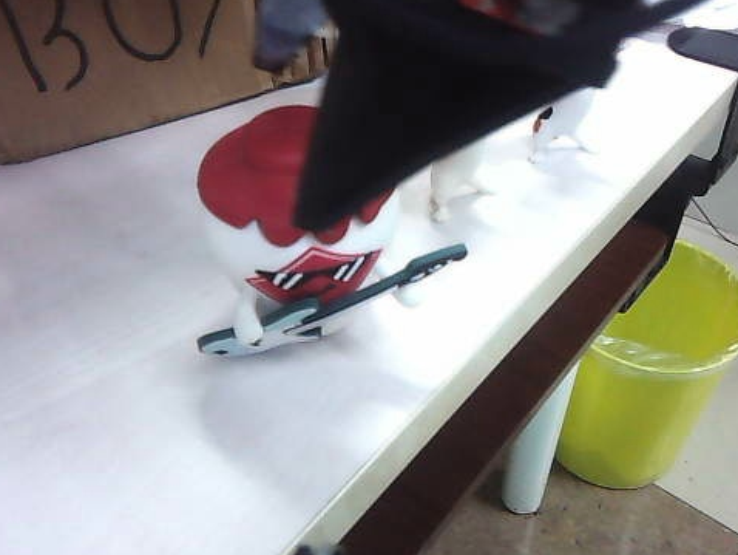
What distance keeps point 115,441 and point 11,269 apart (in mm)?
103

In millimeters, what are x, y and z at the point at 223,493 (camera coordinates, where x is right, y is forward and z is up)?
(-43, 206, -63)

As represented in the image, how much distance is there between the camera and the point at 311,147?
0.169m

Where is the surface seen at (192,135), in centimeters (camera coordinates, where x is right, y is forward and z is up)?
(-8.8, 35.4, 7.1)

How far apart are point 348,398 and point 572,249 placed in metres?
0.113

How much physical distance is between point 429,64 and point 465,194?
0.539 feet

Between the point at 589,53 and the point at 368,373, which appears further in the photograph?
the point at 368,373

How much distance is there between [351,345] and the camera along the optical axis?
24.6 cm

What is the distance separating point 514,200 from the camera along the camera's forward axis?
0.304m

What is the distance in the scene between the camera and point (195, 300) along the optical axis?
266mm

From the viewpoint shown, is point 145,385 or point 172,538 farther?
point 145,385

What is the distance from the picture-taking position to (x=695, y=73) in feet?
1.238

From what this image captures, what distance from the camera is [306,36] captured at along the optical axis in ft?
0.735

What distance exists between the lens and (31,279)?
27.9 centimetres

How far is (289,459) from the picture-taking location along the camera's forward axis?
21.3cm

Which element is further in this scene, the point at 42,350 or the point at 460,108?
the point at 42,350

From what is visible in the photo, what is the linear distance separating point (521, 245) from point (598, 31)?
16.5 cm

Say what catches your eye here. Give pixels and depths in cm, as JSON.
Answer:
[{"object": "paper box", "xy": [85, 40], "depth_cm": 32.6}, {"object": "doll", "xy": [294, 249], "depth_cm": 20.5}, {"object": "yellow bin", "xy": [656, 365], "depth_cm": 82.5}]
